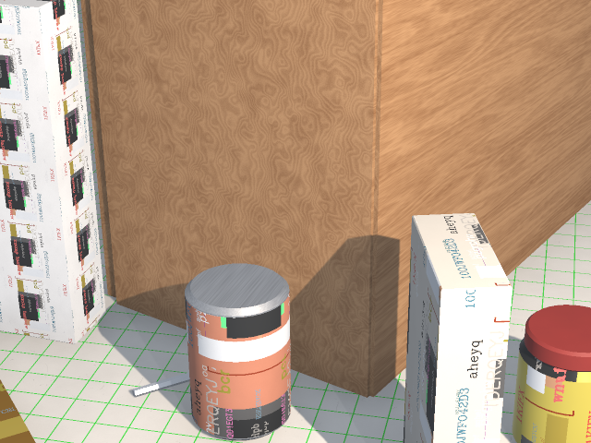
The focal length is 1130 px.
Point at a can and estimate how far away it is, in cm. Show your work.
Position in the image: (239, 351)
Opposite edges: (188, 352), (289, 351)
Size in the image = sqrt((289 - 188)**2 + (352 - 351)**2) = 101 px
True size ~ 7.1 cm
Distance from the camera = focal length * true size / size in the image = 1130 * 7.1 / 101 = 79.4 cm
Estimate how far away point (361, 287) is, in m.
0.829
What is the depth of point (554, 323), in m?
0.779
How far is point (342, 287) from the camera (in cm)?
84.0
